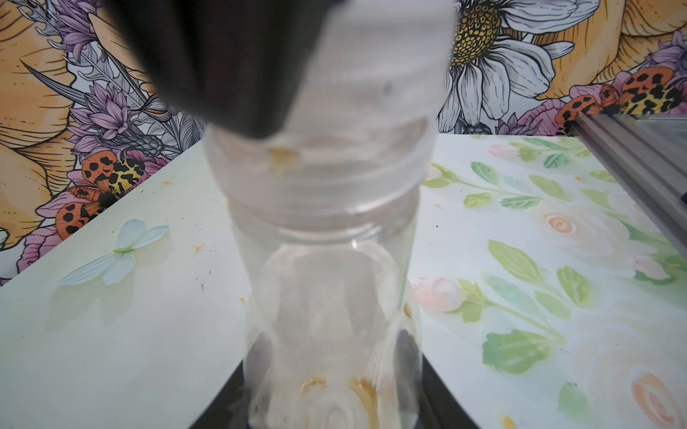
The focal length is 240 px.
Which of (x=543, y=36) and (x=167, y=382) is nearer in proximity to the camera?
(x=167, y=382)

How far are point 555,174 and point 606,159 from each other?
3.23 inches

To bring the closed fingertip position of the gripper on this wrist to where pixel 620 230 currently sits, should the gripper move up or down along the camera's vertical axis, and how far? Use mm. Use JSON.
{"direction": "up", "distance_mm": 28}

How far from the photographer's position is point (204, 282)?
264mm

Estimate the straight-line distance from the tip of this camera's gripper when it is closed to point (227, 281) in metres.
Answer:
0.205

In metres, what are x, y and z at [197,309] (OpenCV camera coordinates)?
(-0.139, 0.095, 0.242)

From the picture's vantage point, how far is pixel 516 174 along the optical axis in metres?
0.333

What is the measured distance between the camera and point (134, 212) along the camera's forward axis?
0.373 metres

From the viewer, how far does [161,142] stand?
1.564ft

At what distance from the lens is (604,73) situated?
38.6cm

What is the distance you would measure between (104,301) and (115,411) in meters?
0.121

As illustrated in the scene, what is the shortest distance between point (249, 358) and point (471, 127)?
54.6 cm

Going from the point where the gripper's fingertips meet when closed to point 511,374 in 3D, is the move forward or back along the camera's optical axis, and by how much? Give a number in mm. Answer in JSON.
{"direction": "forward", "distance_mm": 78}

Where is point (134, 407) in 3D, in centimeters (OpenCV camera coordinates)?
(-15.6, 14.6, 18.7)

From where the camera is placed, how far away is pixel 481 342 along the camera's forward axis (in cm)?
19.0

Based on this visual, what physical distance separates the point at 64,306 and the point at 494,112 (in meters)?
0.687

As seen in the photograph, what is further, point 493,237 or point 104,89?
point 104,89

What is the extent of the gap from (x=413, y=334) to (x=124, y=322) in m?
0.279

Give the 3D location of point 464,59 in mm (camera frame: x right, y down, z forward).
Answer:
(225, -244, 422)

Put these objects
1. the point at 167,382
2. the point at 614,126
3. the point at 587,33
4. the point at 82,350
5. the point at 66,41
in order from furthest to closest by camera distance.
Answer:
the point at 614,126 → the point at 587,33 → the point at 66,41 → the point at 82,350 → the point at 167,382

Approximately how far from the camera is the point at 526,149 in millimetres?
372

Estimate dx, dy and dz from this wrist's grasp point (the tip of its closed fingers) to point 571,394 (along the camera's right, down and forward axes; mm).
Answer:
(158, 67, 67)

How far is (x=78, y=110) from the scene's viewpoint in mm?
350

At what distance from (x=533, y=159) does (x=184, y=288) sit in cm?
48.4

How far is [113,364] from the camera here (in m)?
0.212

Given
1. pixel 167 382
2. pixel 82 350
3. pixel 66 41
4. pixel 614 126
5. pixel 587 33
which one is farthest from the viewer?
pixel 614 126

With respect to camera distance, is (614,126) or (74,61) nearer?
(74,61)
